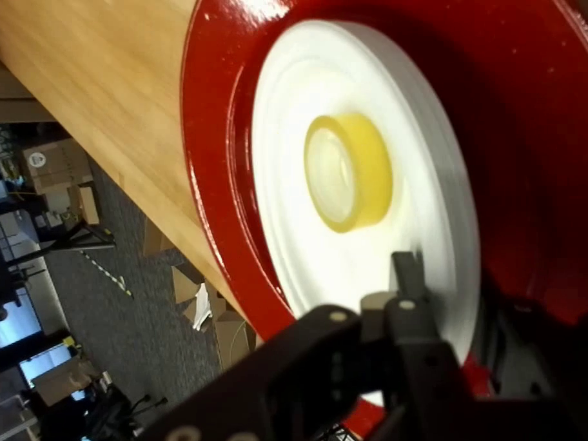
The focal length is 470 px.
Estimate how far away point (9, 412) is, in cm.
463.1
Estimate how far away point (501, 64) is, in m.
0.15
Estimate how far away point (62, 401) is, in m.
4.69
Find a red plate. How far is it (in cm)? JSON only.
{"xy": [521, 76], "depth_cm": 15.0}
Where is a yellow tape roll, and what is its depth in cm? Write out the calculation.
Pixel: (349, 179)
Endpoints: (337, 115), (359, 227)
Size in pixels = sqrt((359 - 337)^2 + (227 - 115)^2) = 114 px
Real size ≈ 4.5 cm
Depth = focal length * real size / size in pixels = 470 * 4.5 / 114 = 18.6 cm
